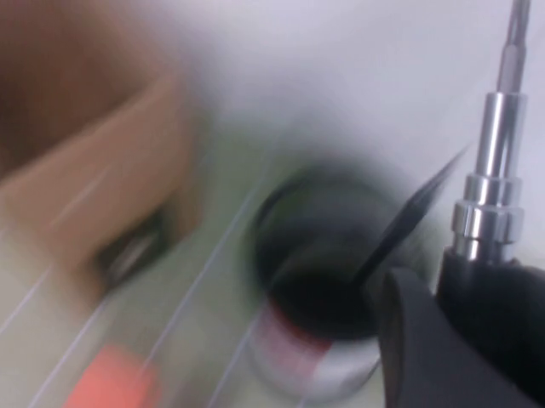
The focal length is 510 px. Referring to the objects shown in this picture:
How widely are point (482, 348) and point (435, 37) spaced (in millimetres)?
246

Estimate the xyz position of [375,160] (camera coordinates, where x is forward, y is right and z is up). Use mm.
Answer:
(375, 80, 36)

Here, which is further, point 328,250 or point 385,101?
point 385,101

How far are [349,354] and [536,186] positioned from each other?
0.160 m

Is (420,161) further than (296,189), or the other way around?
(420,161)

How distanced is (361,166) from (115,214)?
189mm

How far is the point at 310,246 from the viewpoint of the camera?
0.839 feet

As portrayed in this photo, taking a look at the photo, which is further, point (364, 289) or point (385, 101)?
point (385, 101)

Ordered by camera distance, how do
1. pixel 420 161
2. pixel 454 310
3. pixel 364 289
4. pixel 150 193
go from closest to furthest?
pixel 454 310
pixel 364 289
pixel 150 193
pixel 420 161

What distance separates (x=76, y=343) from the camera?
0.322 meters

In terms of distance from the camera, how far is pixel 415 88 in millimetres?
311

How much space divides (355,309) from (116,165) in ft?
0.453

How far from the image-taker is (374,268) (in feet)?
0.820

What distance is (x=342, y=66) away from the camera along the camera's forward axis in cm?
32.7

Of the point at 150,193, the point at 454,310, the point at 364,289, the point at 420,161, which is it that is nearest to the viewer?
the point at 454,310

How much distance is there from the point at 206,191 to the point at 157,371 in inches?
5.26

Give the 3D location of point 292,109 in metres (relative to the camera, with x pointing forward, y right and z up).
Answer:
(0.387, 0.021, 0.076)

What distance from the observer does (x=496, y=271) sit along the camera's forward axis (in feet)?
0.338

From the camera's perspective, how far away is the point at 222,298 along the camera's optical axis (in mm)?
337

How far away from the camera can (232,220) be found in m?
0.368

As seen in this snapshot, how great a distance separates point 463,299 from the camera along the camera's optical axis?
0.341ft

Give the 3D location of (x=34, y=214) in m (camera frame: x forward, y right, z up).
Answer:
(0.242, -0.108, -0.002)

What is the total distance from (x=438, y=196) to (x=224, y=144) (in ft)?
0.541
